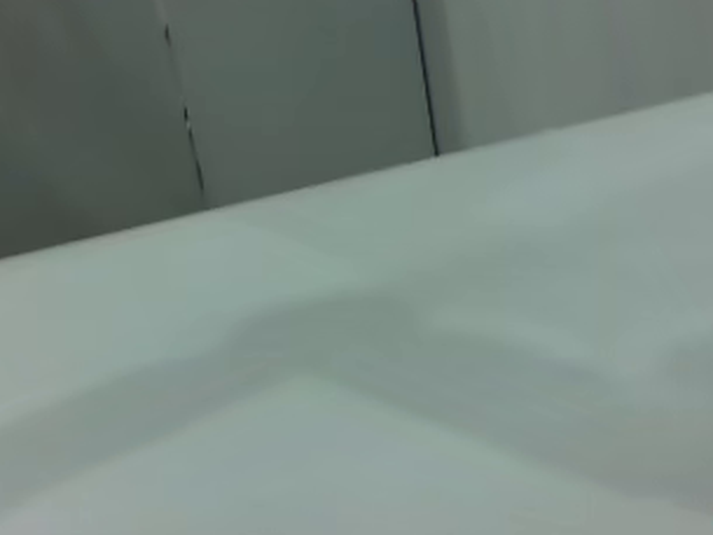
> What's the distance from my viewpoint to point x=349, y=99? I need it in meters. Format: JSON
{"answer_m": 1.508}
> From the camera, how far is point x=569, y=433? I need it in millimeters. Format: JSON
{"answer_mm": 532}
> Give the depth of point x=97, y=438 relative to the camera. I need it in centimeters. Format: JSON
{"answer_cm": 57.2}
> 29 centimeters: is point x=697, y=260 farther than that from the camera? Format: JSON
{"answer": true}
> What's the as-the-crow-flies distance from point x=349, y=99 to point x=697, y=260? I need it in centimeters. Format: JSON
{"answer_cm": 89.0}
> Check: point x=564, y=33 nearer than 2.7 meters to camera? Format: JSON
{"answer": true}
